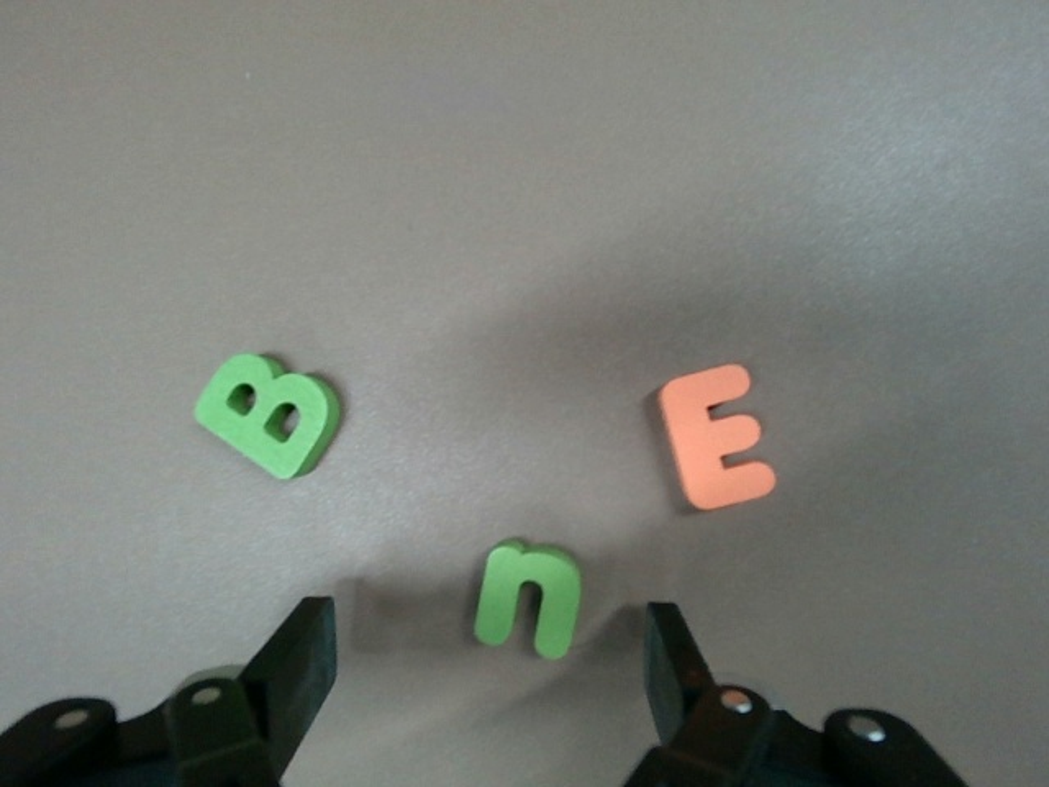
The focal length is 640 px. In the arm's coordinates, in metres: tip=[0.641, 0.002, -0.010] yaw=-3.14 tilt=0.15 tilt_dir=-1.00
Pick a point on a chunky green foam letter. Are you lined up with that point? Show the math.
Chunky green foam letter: pixel (249, 400)
Going straight down, the gripper lands at: (489, 640)
Error right in the picture ~ -0.060 m
Error up in the picture ~ 0.063 m
Picture right, in the arm's axes = (cos(yaw), sin(yaw)) = (cos(-3.14), sin(-3.14)) = (-1.000, -0.002)
Picture up, in the arm's axes = (-sin(yaw), cos(yaw)) = (0.002, -1.000)
Move = error right * picture right + error up * picture up = -0.060 * (-1.000, -0.002) + 0.063 * (0.002, -1.000) = (0.060, -0.063) m
Target = tip + move = (0.641, 0.002) + (0.060, -0.063) = (0.701, -0.061) m
Distance to move = sqrt(0.060**2 + (-0.063)**2) = 0.087 m
Lined up (within 0.02 m)? 0.087 >= 0.02, so no
